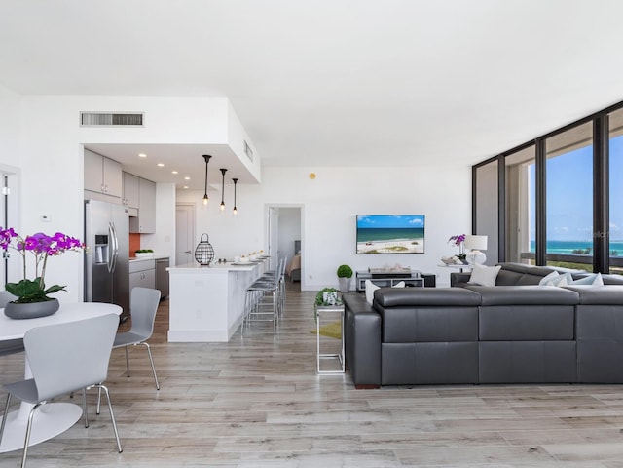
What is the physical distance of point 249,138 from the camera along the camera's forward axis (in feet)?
18.0

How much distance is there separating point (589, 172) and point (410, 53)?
11.1 feet

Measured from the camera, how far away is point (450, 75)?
11.0ft

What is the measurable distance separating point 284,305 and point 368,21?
188 inches

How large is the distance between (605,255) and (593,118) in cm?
182

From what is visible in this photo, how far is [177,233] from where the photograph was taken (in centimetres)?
799

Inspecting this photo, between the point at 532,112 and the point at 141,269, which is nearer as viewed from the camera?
the point at 532,112

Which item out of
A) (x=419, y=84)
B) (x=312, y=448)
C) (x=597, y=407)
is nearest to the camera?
(x=312, y=448)

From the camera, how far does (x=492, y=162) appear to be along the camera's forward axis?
714 cm

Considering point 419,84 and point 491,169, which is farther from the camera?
point 491,169

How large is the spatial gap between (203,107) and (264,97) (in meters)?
0.70

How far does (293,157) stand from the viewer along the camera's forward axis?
684 cm

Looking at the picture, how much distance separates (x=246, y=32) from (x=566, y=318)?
11.4ft

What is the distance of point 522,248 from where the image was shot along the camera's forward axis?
6082mm

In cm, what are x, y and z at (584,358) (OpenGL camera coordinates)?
(226, -103, -280)

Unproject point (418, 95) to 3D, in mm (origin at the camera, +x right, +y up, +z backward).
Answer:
(1209, 1574, -3836)

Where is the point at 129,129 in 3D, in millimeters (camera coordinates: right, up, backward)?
(-2065, 1190, -3846)

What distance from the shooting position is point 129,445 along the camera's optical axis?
2059 mm

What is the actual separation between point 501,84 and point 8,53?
4701 mm

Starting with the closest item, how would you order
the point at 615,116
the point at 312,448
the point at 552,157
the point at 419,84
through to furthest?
the point at 312,448
the point at 419,84
the point at 615,116
the point at 552,157

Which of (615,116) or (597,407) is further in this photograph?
(615,116)

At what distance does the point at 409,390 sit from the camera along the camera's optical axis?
2.78m

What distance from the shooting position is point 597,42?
2.82 m
